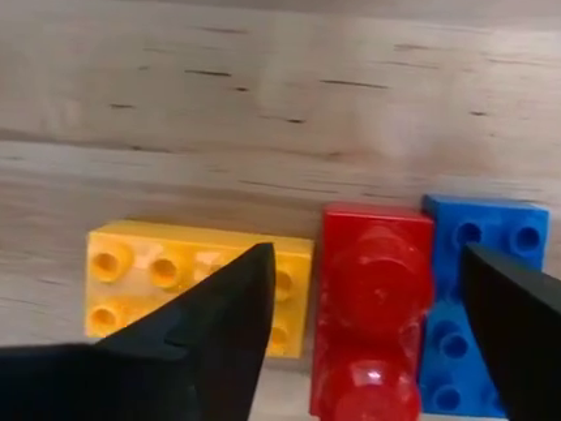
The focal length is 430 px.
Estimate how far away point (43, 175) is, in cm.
13.9
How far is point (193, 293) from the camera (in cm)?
7.6
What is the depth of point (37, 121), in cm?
13.7
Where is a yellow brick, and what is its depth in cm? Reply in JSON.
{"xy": [162, 278], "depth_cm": 12.2}
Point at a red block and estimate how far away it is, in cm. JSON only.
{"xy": [371, 295], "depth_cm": 10.7}
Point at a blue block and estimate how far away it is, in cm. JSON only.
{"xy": [450, 353], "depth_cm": 12.3}
